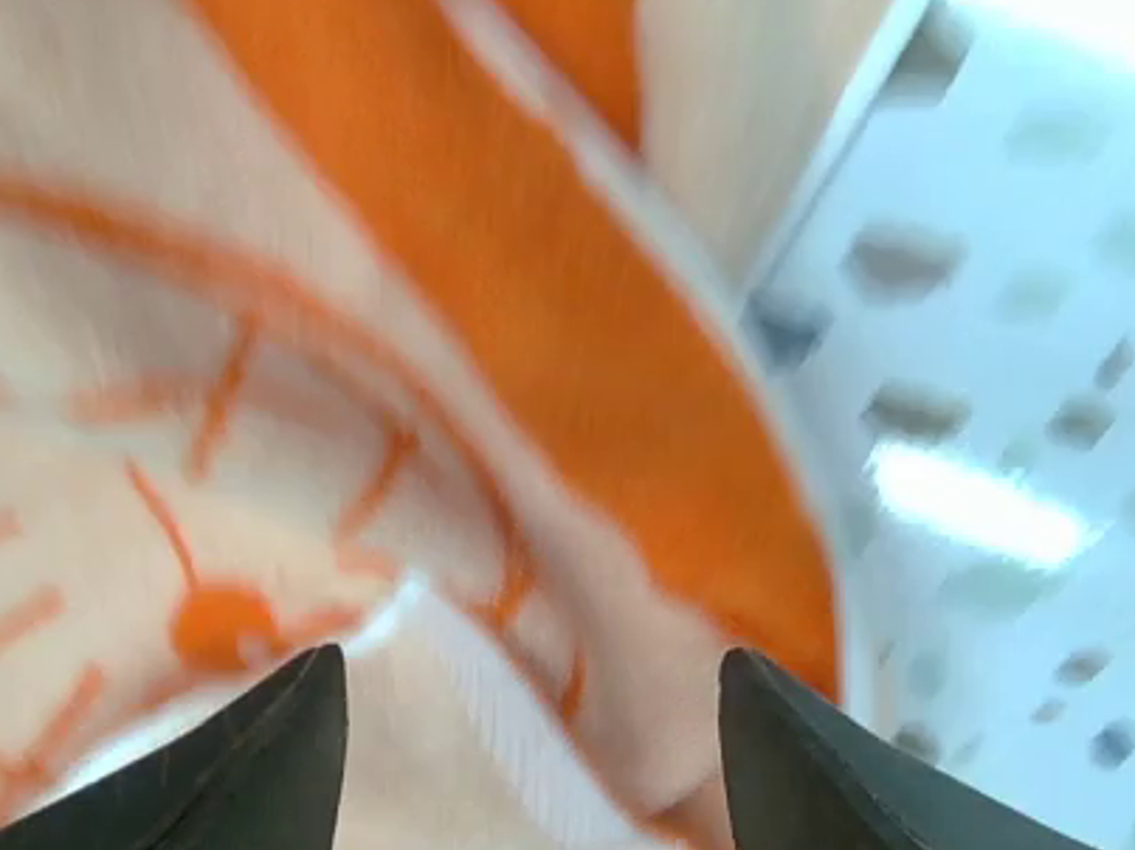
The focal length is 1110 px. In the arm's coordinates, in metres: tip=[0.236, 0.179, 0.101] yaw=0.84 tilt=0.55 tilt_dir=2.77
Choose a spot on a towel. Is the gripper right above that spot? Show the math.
Towel: pixel (288, 220)
Where the gripper would land: (620, 488)
Offset right in the picture ≈ -0.062 m
Offset up in the picture ≈ 0.052 m
Picture right, in the arm's axes = (cos(yaw), sin(yaw)) = (cos(0.84), sin(0.84)) = (0.667, 0.745)
Picture up, in the arm's axes = (-sin(yaw), cos(yaw)) = (-0.745, 0.667)
Move = offset right × picture right + offset up × picture up = -0.062 × (0.667, 0.745) + 0.052 × (-0.745, 0.667) = (-0.080, -0.012) m
Target = tip + move = (0.236, 0.179) + (-0.080, -0.012) = (0.156, 0.167) m
Length of the move = √((-0.080)² + (-0.012)²) = 0.081 m
Lined up (within 0.02 m)? 0.081 ≥ 0.02, so no
